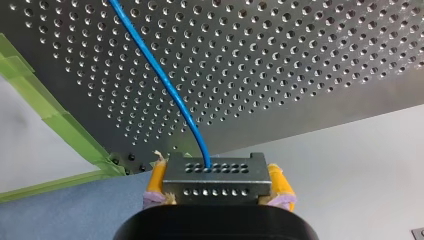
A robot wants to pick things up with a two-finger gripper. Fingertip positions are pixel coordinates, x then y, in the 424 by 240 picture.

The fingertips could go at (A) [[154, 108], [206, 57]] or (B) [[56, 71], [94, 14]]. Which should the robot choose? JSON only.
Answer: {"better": "A", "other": "misses"}

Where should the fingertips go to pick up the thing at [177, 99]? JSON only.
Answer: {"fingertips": [[148, 101], [204, 58]]}

